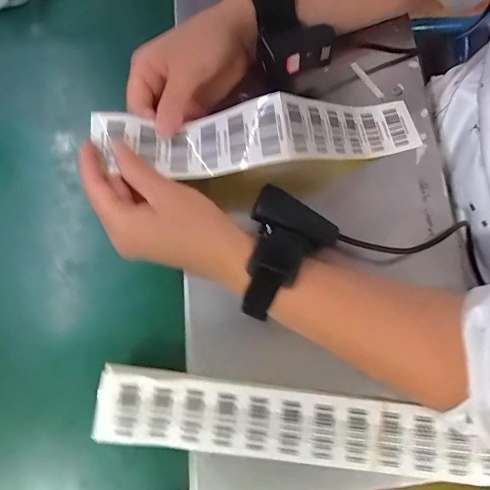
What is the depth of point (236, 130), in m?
0.275
